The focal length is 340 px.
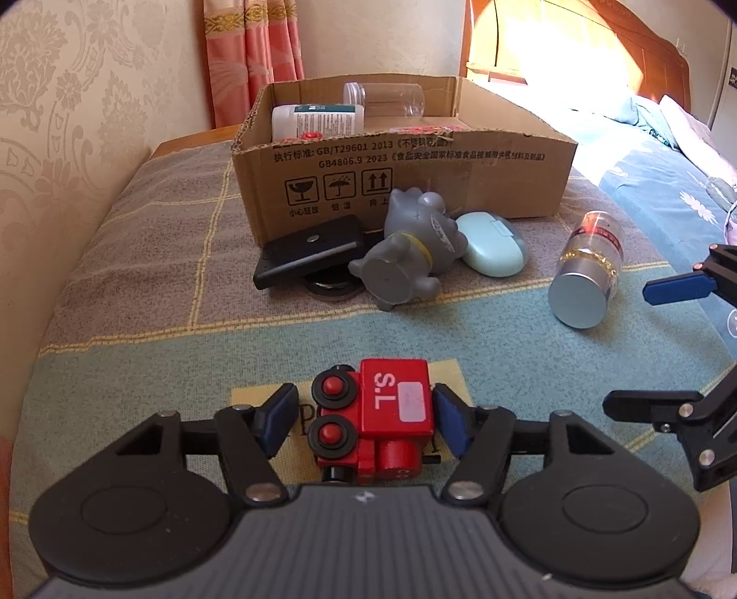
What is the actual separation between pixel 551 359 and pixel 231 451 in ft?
0.575

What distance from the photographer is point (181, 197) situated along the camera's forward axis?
0.926 feet

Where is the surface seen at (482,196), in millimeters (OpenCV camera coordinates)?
(87, -83, 232)

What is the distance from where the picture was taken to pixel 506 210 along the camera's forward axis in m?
0.247

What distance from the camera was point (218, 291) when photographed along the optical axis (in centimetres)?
21.3

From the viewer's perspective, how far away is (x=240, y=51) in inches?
24.34

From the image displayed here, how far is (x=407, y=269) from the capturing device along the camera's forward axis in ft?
0.564

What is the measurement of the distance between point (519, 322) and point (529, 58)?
1.436 metres

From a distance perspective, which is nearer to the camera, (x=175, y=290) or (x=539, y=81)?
(x=175, y=290)

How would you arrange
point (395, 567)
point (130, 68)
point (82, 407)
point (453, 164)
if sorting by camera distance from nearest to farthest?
point (395, 567)
point (82, 407)
point (453, 164)
point (130, 68)

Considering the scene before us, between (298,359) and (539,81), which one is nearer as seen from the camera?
(298,359)

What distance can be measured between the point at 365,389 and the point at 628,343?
185 mm

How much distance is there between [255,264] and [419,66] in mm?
1448

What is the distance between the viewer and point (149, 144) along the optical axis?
0.401 meters

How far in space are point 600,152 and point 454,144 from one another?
85.4 cm

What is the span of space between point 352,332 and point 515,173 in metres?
0.166

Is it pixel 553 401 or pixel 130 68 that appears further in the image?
pixel 130 68

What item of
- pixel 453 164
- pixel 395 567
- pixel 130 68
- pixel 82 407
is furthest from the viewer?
pixel 130 68

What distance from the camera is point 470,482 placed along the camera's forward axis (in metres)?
0.063

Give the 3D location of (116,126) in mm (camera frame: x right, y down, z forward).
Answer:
(-308, -228, 298)

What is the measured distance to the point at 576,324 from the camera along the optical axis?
0.187 metres

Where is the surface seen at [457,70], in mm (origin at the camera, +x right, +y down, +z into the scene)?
(419, -1074, 1231)

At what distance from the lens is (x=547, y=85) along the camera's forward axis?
103.9 centimetres
